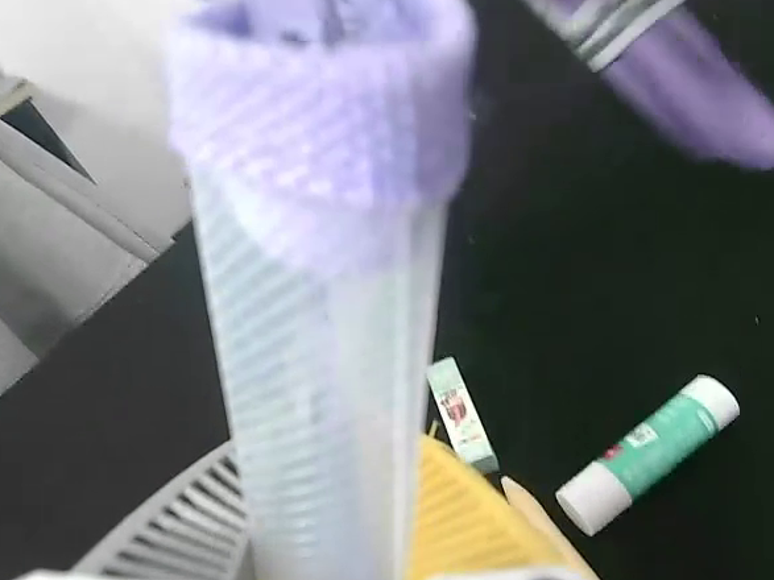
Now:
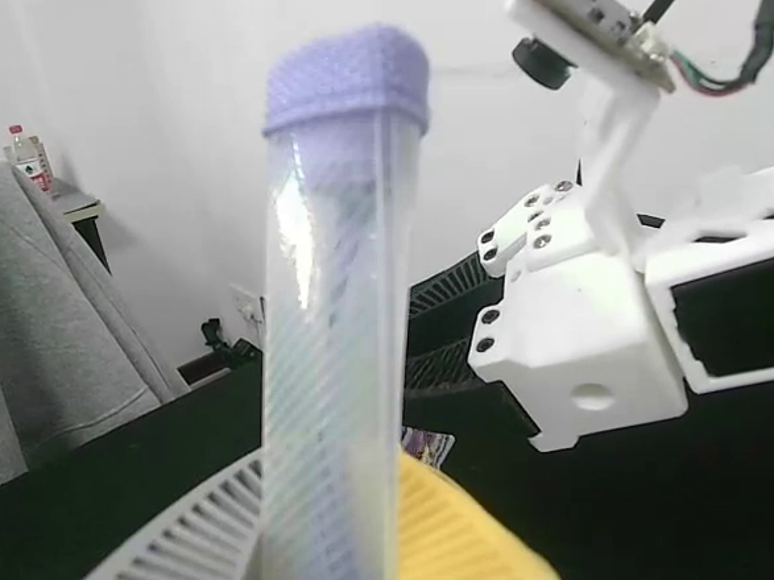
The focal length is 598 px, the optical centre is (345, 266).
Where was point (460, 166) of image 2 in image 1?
out of view
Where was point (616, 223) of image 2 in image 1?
out of view
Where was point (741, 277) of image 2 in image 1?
out of view
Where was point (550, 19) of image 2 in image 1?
out of view
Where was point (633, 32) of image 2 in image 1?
out of view
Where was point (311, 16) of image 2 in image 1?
out of view
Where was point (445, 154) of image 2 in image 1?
out of view
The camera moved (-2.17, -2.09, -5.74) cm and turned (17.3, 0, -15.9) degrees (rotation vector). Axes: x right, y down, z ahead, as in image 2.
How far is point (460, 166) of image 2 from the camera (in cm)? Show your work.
Same point in image 1: out of view, so can't triangulate
Estimated depth ~ 100.7 cm
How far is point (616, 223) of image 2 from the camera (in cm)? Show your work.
Same point in image 1: out of view, so can't triangulate
Estimated depth ~ 16.1 cm
